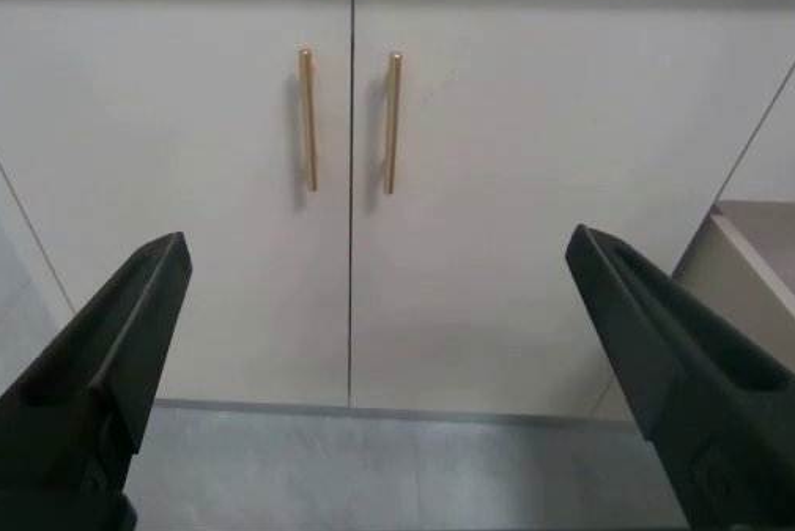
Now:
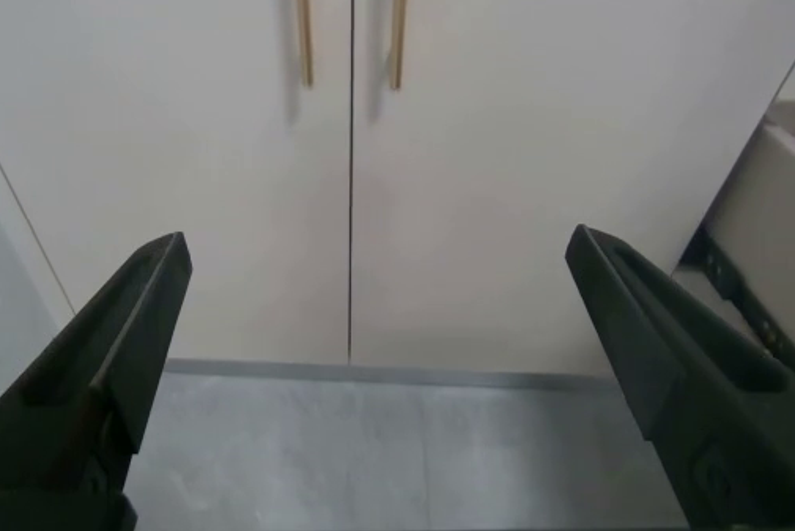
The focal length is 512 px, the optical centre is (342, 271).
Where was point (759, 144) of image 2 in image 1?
[706, 233]
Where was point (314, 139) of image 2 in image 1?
[317, 225]
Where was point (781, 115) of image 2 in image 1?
[726, 209]
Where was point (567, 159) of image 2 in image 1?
[541, 242]
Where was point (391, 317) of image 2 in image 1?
[387, 366]
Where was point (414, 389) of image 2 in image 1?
[409, 424]
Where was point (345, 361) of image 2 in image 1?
[345, 402]
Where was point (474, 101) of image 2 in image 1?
[458, 197]
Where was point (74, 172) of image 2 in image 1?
[104, 248]
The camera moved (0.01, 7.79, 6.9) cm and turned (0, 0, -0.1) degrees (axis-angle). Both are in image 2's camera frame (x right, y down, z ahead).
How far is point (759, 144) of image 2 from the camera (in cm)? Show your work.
In image 1: (706, 233)
Lens distortion: too large to triangulate
Estimated depth: about 48.2 cm
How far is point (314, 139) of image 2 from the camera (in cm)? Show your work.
In image 1: (317, 225)
Lens distortion: small
Corrected for the turn = (317, 225) rotated by (0, 0, 0.1) degrees = (317, 225)
Shift in y = 225 - 139 = 86 px
Pixels from centre = 225 - 271 = -46 px
Depth = (focal length * move down - pixels from centre * move ahead) / shift = (512 * 7.79 - (-46) * 6.9) / 86 = (3988.48 - (-317.4)) / 86 = 4305.88 / 86 = 50.1 cm
